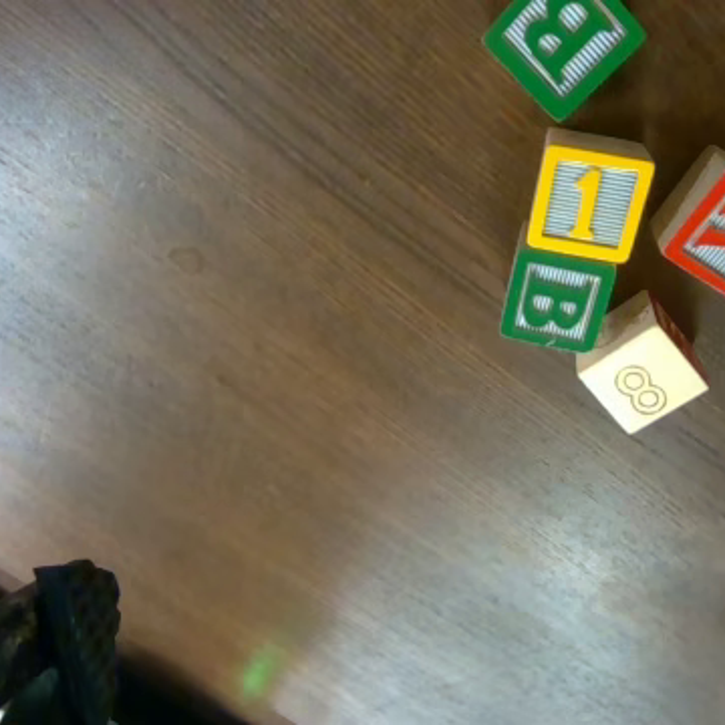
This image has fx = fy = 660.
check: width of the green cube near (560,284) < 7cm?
yes
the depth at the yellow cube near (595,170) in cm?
around 18cm
